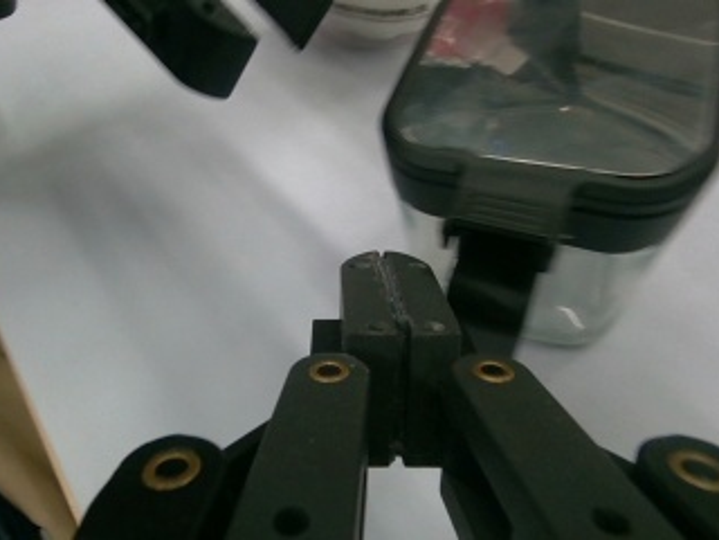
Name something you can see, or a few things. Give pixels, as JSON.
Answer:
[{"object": "canister", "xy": [558, 145]}]

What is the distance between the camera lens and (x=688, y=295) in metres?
0.168

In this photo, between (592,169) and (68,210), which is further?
(68,210)

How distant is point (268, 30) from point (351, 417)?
0.965 ft

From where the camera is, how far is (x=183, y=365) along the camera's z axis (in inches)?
7.67

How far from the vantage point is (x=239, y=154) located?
0.249 m

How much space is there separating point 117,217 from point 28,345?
0.074 m

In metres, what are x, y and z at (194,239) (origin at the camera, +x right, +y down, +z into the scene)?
(-0.078, -0.014, 0.227)

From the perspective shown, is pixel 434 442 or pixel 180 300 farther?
pixel 180 300

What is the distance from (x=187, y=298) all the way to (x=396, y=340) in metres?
0.156

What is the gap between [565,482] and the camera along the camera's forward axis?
0.050m

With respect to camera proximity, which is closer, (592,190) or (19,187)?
(592,190)

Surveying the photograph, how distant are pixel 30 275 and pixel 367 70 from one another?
203 mm

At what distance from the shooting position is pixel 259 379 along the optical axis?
0.608 ft

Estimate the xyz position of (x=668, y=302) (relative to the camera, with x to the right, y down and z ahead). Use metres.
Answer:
(0.104, 0.011, 0.168)

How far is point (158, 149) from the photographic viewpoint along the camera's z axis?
265 millimetres

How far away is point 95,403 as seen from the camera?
195 mm

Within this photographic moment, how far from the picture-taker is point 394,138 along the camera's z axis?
0.127 meters
